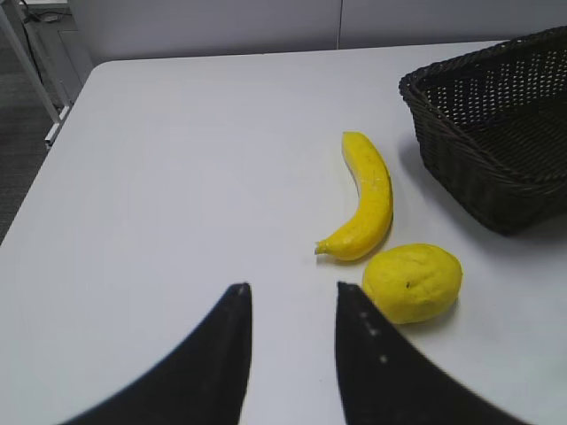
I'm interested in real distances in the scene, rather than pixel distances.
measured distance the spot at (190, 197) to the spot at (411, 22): 18.1 in
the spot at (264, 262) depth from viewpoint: 17.1 in
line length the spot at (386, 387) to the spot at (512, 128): 21.2 in
